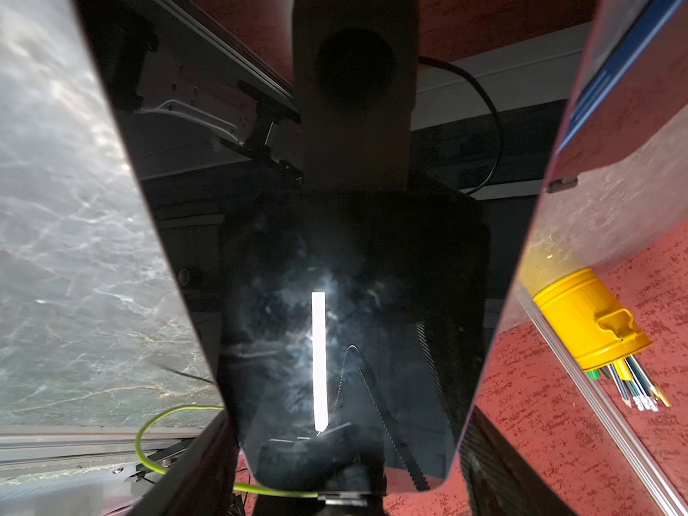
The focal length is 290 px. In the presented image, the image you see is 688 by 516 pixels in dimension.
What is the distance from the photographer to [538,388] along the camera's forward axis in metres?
0.727

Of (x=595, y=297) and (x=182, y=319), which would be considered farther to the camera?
(x=595, y=297)

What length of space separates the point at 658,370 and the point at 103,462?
0.874m

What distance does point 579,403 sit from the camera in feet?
2.314

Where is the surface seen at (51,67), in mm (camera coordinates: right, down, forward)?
(-56, -34, 56)

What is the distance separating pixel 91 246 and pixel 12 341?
0.062m

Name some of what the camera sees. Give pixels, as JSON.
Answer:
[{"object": "yellow-green cable", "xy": [139, 434]}, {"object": "black plug", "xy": [341, 497]}, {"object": "purple phone", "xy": [339, 268]}]

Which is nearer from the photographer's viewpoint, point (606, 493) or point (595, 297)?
point (595, 297)

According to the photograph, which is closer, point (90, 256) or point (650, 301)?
point (90, 256)

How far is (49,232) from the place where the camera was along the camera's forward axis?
0.082 m

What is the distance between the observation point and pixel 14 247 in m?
0.082

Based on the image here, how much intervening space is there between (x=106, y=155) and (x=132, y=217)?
2.1cm

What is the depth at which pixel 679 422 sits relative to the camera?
1.770ft

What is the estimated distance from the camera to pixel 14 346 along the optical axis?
0.376ft

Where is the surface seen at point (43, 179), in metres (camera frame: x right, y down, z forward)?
(-0.073, -0.018, 0.071)

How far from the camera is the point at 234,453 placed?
0.298 feet

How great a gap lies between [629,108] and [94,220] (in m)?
0.204

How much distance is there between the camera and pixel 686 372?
495 millimetres
